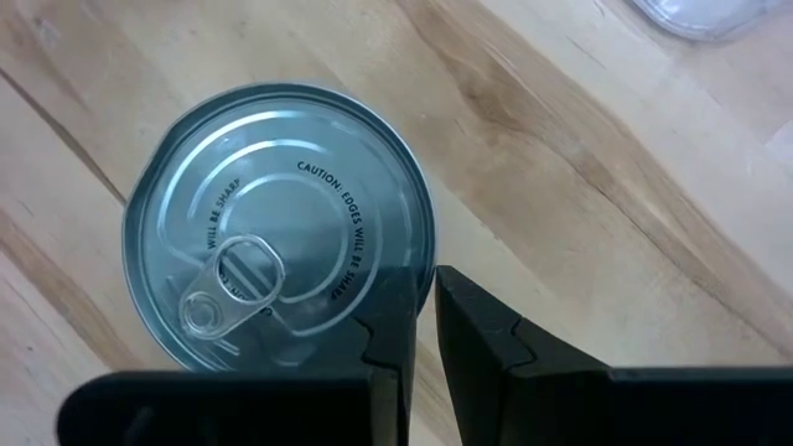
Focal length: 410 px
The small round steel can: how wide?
3.9 in
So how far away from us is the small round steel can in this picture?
5.0 in
